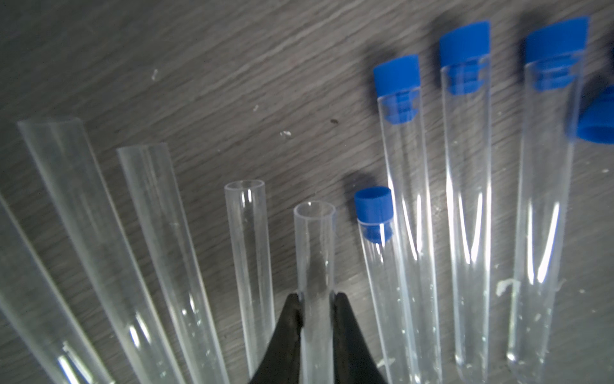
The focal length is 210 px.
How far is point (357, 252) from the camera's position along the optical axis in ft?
0.338

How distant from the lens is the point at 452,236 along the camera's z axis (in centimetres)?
10.3

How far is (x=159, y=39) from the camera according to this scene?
0.261 ft

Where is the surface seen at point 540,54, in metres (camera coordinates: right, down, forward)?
(0.087, -0.047, 0.080)

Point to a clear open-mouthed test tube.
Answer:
[316,252]

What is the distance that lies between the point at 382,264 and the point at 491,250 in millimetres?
55

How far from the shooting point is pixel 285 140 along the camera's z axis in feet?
0.295

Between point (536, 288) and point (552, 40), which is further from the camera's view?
point (536, 288)

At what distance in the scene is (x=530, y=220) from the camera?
0.339 feet

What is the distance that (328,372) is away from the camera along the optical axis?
0.333ft

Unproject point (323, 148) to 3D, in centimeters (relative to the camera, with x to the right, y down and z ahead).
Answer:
(0.6, -1.5, 9.1)

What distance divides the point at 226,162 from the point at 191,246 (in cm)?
4.1

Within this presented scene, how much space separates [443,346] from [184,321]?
13.8 cm

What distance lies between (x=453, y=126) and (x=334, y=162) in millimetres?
52

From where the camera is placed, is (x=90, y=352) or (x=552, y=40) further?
(x=90, y=352)

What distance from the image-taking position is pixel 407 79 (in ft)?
0.253

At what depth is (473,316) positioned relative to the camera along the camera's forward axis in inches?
4.46
